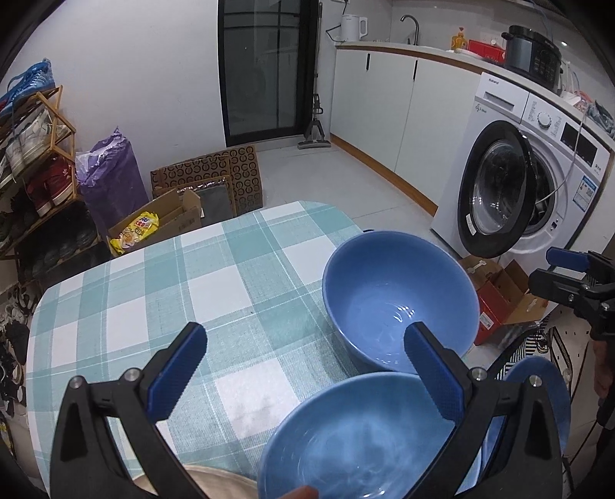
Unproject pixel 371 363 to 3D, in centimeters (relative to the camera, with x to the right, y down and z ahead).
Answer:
(5.1, 8.5, 16.6)

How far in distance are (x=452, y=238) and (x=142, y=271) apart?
3.878 feet

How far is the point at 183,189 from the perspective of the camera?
865mm

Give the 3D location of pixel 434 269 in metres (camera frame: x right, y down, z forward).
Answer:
(0.157, 0.018, 0.257)

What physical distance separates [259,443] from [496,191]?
41.02 inches

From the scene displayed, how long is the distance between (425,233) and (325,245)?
36.80 inches

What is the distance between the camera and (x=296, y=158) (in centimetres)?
160.6

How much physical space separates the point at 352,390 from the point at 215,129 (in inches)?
41.43

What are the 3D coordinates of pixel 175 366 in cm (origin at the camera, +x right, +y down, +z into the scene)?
(-5.0, 4.3, 7.3)

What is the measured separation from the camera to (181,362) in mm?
78

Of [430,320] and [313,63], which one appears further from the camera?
[313,63]

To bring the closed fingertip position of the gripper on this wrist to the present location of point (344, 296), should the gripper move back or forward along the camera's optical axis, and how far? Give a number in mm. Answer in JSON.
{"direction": "forward", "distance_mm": 137}

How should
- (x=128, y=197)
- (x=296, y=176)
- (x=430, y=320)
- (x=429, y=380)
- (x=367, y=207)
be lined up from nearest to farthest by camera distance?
(x=429, y=380) < (x=430, y=320) < (x=128, y=197) < (x=367, y=207) < (x=296, y=176)

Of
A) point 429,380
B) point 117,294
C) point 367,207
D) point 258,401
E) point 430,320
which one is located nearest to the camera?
point 429,380

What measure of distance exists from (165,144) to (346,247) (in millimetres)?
954

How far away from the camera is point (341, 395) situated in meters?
0.15

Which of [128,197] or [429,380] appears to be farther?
[128,197]

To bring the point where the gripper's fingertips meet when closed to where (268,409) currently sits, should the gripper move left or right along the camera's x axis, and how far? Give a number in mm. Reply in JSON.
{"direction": "left", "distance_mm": 38}

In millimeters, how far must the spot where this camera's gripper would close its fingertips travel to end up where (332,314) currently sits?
66

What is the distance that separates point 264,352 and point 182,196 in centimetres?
76.9

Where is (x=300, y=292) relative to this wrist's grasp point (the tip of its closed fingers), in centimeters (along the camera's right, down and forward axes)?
(-0.6, 1.5, 17.6)

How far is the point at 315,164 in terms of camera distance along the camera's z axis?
154.9 centimetres

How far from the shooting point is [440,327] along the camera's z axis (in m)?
0.23

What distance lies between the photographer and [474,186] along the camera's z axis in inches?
29.23

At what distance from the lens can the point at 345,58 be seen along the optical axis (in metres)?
1.24

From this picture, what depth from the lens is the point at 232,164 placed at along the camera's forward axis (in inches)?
38.61

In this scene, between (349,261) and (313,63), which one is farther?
(313,63)
